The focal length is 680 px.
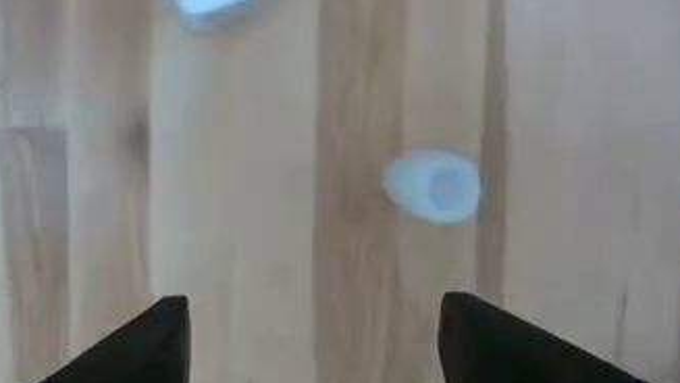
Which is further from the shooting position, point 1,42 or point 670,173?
point 670,173

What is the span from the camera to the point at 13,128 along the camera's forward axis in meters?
0.336

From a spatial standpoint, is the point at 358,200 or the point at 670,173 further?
the point at 670,173

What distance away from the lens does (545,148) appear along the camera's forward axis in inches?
15.21

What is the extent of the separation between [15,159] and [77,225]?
0.048 metres

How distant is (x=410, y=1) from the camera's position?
1.203 ft

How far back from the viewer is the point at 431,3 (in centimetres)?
36.9

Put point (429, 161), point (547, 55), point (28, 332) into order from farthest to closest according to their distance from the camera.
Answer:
1. point (547, 55)
2. point (28, 332)
3. point (429, 161)

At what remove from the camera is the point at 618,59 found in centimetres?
38.9

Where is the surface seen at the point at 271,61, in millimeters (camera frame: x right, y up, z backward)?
(-37, 69, -357)

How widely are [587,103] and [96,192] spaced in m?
0.270

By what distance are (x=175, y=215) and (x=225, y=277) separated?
4.4cm

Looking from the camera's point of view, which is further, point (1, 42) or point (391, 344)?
point (391, 344)

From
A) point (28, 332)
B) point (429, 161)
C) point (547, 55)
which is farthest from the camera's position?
point (547, 55)

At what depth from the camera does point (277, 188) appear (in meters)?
0.363

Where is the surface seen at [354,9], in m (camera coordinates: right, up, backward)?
(0.006, 0.096, -0.362)

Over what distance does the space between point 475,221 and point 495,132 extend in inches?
1.96

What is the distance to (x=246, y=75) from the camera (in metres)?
0.355

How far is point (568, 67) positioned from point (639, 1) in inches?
2.04

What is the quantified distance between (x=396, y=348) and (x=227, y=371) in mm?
95

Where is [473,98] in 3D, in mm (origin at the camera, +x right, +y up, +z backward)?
(70, 50, -377)

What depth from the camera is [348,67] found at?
0.364m

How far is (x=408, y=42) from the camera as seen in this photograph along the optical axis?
0.368 meters
